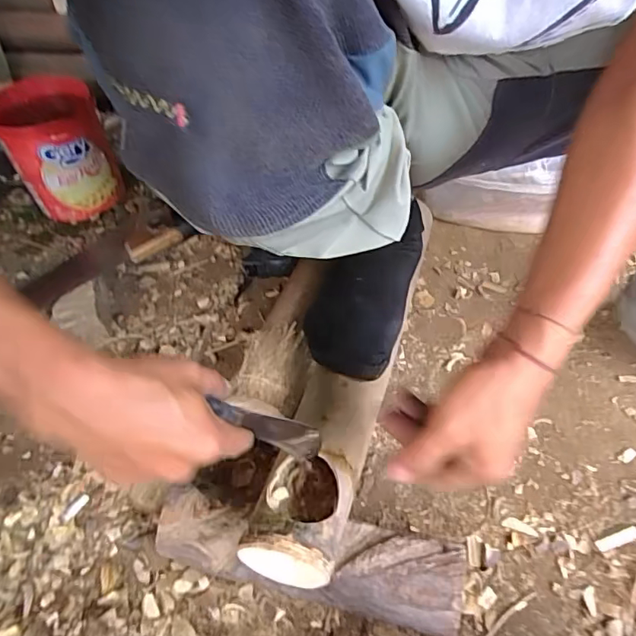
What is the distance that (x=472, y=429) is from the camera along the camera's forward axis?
300 millimetres

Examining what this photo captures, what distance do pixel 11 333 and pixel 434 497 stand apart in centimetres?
38.3

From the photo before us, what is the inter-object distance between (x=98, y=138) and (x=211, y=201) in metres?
0.650

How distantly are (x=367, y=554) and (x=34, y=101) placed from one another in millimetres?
753

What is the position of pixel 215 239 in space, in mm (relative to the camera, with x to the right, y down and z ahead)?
(-148, -114, 770)

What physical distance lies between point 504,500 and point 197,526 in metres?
0.289

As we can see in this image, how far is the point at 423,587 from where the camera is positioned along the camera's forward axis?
15.74 inches

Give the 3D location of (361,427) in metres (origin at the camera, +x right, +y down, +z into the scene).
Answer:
(0.040, 0.099, 0.457)

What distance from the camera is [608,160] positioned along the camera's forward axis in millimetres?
297

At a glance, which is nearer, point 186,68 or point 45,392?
point 186,68

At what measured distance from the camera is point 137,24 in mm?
192

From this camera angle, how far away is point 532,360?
0.974 feet

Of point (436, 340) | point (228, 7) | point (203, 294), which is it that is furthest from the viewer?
point (203, 294)

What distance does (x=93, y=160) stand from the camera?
77.5 cm

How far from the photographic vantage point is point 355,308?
1.636ft

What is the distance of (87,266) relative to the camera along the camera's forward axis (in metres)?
0.733

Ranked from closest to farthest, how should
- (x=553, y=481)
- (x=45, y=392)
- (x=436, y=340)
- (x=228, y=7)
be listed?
(x=228, y=7) < (x=45, y=392) < (x=553, y=481) < (x=436, y=340)

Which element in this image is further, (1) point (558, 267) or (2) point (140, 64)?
(1) point (558, 267)

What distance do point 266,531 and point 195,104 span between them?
0.298 m

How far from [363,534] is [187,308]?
0.378 m

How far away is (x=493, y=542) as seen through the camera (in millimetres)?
458

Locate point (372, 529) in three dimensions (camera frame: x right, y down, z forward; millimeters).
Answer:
(50, 192, 453)

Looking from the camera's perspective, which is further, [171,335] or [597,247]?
[171,335]
